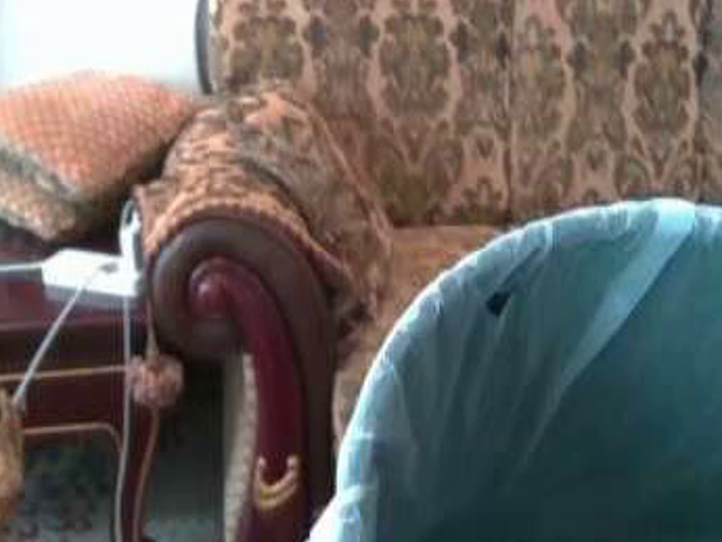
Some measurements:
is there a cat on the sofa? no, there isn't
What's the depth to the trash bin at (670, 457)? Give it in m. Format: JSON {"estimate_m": 0.26}
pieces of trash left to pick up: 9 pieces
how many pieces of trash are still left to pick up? 9 pieces
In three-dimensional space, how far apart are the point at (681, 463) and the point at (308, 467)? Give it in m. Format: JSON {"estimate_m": 1.06}
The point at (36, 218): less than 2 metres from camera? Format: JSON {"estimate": true}
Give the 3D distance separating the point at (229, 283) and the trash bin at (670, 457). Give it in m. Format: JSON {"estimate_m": 0.96}
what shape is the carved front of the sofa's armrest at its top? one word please spiral
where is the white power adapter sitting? it's on the dark red wooden table next to the sofa arm.
